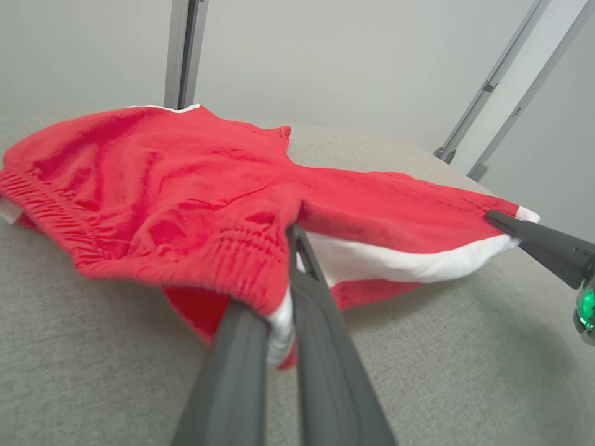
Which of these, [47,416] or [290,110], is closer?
[47,416]

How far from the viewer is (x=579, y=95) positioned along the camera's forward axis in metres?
0.90

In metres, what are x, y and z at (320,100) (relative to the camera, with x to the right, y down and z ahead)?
(0.064, -0.336, 0.821)

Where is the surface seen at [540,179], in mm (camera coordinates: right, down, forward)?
(824, -148, 1026)

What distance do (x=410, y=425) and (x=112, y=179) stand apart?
0.769 feet

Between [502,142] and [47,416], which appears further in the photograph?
[502,142]

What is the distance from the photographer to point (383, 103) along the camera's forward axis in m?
0.94

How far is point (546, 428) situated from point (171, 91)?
2.412 feet

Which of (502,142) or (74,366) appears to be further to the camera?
(502,142)

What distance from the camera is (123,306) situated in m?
0.15

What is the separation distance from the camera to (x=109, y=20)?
494 mm

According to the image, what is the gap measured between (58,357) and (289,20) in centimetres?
71.9

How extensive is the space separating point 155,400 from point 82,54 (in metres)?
0.62

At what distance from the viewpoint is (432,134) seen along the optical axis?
3.869 ft

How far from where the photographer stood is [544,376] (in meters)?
0.23

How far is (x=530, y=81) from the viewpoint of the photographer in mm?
1052

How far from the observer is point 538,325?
0.903 feet
